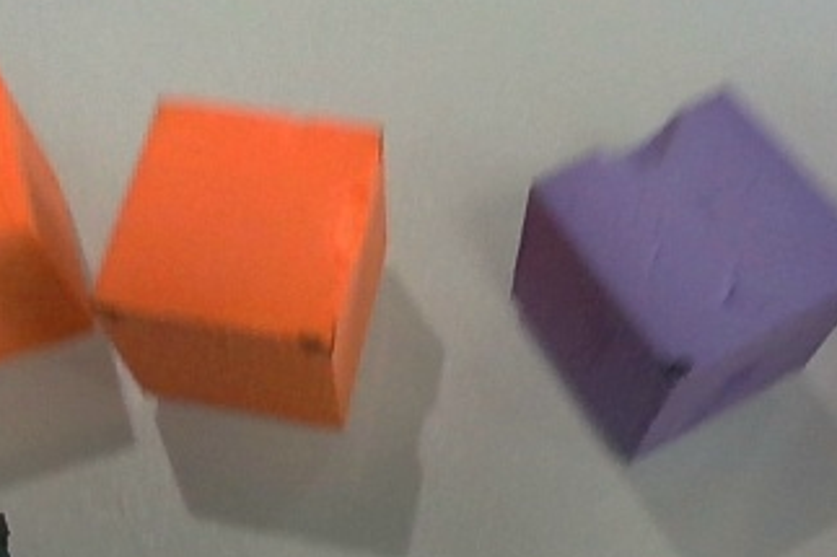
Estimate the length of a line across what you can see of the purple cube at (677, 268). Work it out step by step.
Physical size: about 8.0 cm
Edges: (543, 345), (817, 188)
Size in the image = sqrt((817 - 543)^2 + (345 - 188)^2) = 316 px
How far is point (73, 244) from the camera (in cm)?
30.7
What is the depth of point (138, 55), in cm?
34.5
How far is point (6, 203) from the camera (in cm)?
24.5
